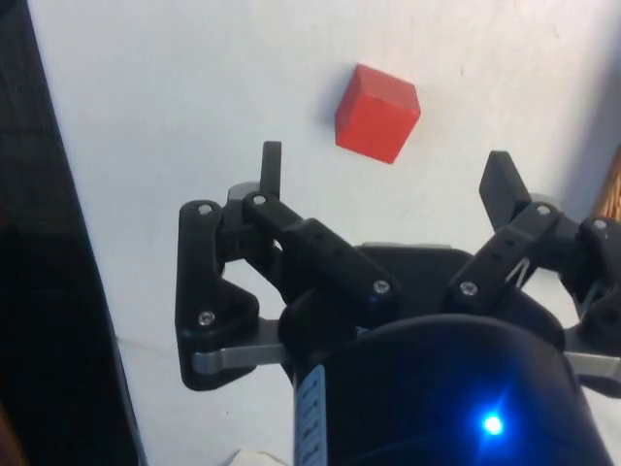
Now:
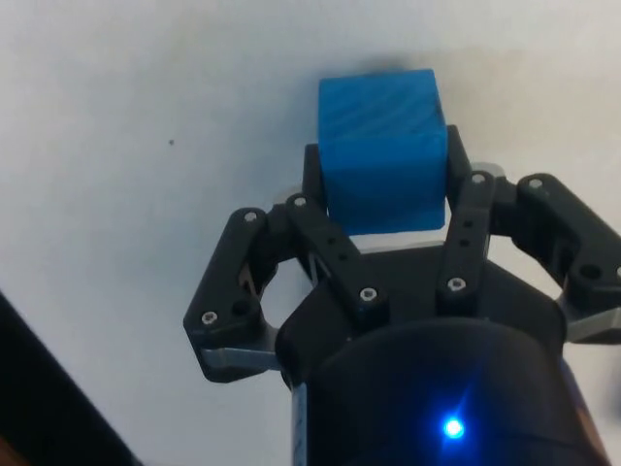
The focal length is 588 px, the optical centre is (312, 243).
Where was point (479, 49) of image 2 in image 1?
out of view
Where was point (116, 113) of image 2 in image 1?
out of view
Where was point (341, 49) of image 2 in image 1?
out of view
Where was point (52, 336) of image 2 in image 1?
[76, 122]
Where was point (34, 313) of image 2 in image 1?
[69, 90]
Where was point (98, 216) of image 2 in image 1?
out of view
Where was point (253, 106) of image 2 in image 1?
out of view
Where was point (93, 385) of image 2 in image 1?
[94, 191]
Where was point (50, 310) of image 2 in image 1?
[87, 88]
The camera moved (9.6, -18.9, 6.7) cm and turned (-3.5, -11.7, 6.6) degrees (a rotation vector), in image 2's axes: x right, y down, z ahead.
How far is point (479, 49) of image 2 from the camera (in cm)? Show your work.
Match in image 1: out of view, so can't triangulate
Estimated depth ≈ 26.6 cm
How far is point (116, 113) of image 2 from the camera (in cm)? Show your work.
Match in image 1: out of view, so can't triangulate
Estimated depth ≈ 30.7 cm
